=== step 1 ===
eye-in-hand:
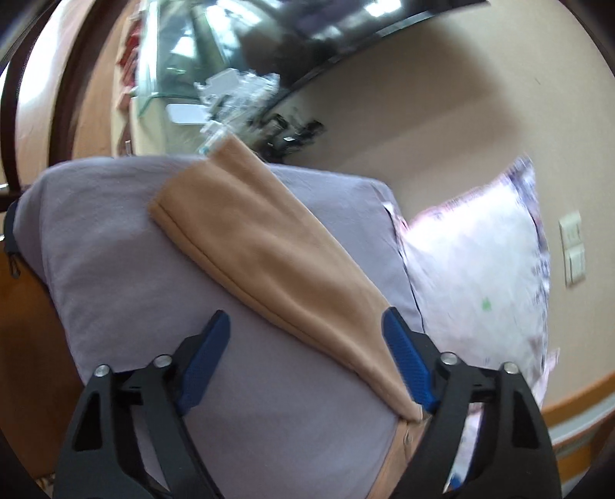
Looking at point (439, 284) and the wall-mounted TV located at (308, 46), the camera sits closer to point (439, 284).
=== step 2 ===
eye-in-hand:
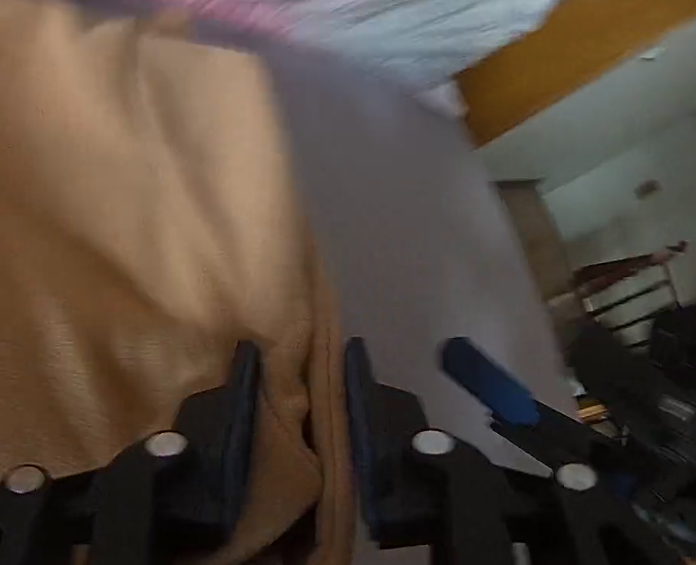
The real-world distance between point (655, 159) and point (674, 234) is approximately 0.66 metres.
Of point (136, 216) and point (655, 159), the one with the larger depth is point (655, 159).
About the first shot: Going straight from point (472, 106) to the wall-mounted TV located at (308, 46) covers 0.48 metres.
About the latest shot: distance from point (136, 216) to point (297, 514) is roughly 0.10 metres
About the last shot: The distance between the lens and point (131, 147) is 0.14 metres.
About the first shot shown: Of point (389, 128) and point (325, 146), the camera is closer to point (389, 128).
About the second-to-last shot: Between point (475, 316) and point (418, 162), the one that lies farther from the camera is point (418, 162).
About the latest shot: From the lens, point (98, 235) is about 0.13 metres away.
